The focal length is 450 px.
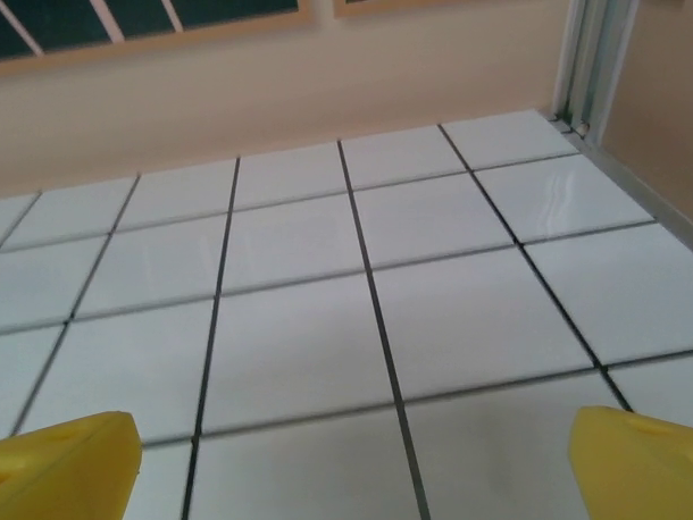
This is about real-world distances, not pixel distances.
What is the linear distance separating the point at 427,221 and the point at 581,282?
10.9 centimetres

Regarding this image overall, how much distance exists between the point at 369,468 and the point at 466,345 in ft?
0.271

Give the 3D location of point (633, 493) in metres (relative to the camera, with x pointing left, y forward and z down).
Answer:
(-0.048, 0.074, 0.039)

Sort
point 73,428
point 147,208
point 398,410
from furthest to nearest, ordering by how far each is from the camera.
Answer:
point 147,208 → point 398,410 → point 73,428

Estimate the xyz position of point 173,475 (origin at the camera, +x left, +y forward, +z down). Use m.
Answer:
(0.079, 0.202, 0.099)

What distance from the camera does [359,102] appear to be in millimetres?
452

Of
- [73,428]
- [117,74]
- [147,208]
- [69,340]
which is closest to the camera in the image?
[73,428]

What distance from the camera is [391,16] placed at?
16.23 inches

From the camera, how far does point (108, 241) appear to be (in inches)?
14.18

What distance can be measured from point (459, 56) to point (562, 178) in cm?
17.6

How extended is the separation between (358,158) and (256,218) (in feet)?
0.379

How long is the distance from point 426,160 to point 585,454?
33.2 centimetres

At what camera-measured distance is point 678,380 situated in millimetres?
207

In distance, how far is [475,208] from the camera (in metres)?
0.330

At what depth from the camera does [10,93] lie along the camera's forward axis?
1.368 feet

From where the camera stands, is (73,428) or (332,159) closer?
(73,428)

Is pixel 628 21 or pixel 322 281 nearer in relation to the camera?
pixel 322 281

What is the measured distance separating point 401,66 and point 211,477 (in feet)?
1.285

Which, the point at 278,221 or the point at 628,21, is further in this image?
the point at 628,21

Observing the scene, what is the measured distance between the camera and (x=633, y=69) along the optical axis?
15.82 inches

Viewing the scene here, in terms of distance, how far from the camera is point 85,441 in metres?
0.076

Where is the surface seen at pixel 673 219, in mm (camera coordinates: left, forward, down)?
(-238, 325, -29)

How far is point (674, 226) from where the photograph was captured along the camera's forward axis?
0.319m
